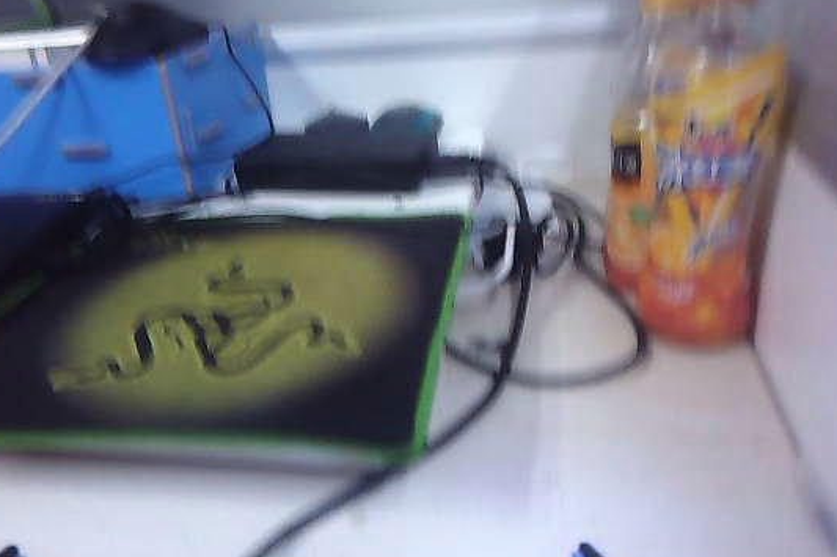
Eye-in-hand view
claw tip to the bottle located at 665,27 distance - 41.7 cm
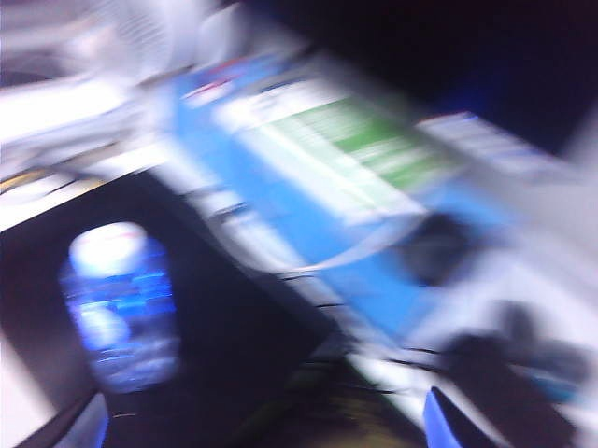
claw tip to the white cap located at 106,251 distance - 44.9 cm
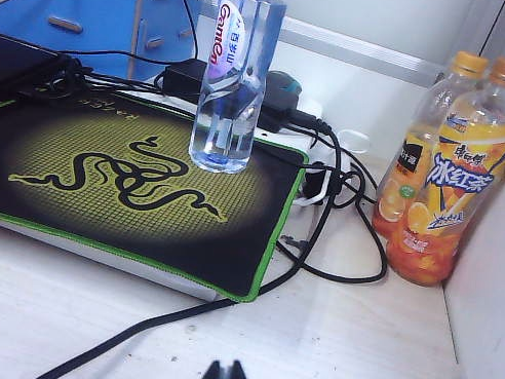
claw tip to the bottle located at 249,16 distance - 31.2 cm
